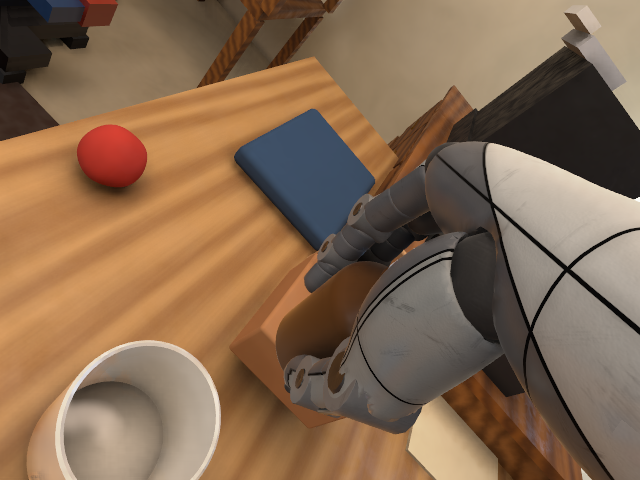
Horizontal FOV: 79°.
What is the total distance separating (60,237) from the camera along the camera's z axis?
0.366m

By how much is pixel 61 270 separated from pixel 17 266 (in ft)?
0.105

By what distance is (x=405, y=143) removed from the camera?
4.016 ft

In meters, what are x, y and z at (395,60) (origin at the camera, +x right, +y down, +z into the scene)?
(0.429, -1.019, 2.213)

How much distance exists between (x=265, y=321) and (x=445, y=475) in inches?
15.63

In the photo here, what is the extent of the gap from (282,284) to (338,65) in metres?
2.203

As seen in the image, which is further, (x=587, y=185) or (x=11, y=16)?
(x=11, y=16)

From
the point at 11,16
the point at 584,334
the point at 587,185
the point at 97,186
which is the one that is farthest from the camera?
the point at 11,16

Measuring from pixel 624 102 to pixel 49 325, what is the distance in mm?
2464

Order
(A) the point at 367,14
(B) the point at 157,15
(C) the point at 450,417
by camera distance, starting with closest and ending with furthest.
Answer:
(C) the point at 450,417 → (B) the point at 157,15 → (A) the point at 367,14

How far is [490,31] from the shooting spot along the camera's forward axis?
1.983 m

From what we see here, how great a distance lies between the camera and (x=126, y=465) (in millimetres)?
309

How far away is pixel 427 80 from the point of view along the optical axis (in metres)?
2.201

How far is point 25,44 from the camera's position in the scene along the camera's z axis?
4.020 feet

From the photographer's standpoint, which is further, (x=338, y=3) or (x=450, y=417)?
(x=338, y=3)

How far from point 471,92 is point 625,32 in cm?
68.7

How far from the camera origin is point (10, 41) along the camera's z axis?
47.05 inches

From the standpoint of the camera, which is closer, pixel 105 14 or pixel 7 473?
pixel 7 473

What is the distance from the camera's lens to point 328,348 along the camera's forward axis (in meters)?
0.162

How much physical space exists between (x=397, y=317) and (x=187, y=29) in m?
2.382

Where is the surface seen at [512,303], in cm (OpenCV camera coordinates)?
(3.4, 1.1, 6.9)

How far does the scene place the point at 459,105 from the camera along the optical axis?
146.1 cm

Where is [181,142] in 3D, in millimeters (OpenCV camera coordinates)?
(-189, -133, 532)
